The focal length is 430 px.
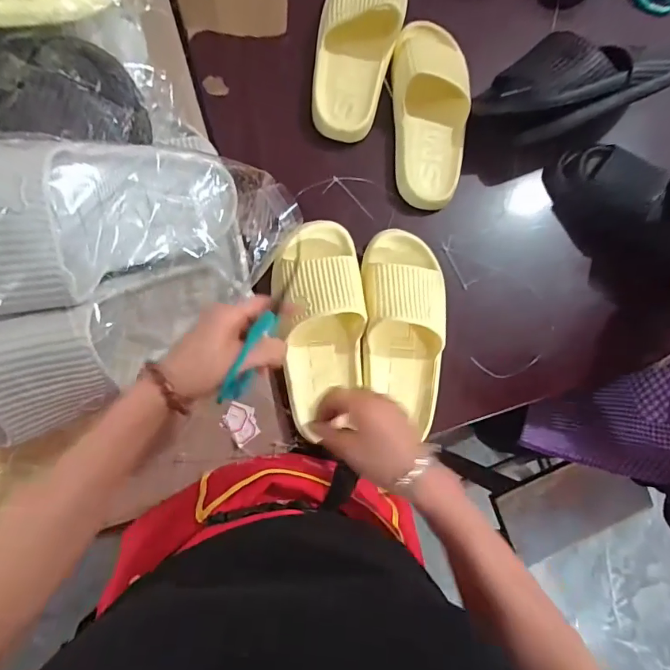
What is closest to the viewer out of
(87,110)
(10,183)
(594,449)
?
(10,183)

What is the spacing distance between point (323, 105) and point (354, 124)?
1.85 inches

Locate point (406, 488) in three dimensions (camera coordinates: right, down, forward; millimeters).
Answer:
(55, 119, 335)

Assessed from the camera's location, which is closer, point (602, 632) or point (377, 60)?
point (377, 60)

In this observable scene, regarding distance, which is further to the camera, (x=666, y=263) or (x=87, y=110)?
(x=666, y=263)

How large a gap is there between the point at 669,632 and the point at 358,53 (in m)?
1.789

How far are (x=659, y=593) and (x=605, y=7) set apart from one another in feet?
5.226

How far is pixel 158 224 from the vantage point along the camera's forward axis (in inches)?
14.54

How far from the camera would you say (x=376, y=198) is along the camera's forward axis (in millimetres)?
573

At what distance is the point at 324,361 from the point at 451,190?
28.1 cm

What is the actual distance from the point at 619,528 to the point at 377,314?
4.175 feet

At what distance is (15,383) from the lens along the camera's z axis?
0.993ft

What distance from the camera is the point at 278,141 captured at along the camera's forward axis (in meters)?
0.570

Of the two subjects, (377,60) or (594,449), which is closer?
(377,60)

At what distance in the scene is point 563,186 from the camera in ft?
2.039

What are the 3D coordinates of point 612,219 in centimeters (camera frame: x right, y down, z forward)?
(38.0, -15.9, 59.4)

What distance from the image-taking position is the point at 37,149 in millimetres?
286

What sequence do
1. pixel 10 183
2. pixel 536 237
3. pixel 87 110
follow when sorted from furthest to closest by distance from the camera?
1. pixel 536 237
2. pixel 87 110
3. pixel 10 183

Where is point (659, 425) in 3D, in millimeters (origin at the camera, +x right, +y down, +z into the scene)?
(434, 121, 581)

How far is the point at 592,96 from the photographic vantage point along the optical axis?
54.2 centimetres

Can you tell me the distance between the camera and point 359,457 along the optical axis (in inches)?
14.03

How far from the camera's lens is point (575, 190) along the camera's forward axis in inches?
23.98

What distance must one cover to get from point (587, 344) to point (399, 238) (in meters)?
0.308
